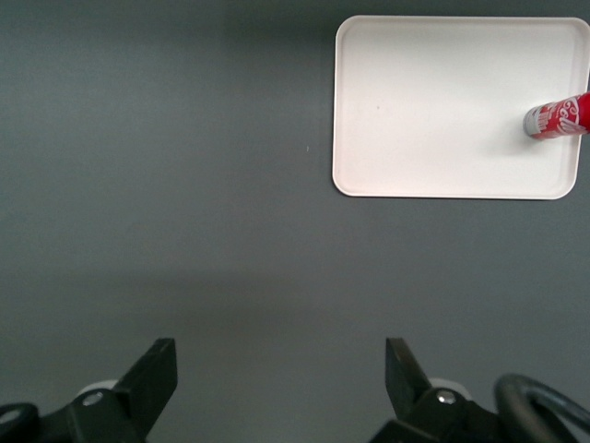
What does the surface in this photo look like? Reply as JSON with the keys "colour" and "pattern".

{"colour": "dark grey", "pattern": "plain"}

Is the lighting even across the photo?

The light is soft but not fully even, with faint darker patches along the top and across the lower left.

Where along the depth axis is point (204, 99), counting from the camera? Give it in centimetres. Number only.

55

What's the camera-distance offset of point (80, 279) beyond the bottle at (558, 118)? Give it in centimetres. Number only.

11

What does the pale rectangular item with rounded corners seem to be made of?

Smooth plastic, it seems

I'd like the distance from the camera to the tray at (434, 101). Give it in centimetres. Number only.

55

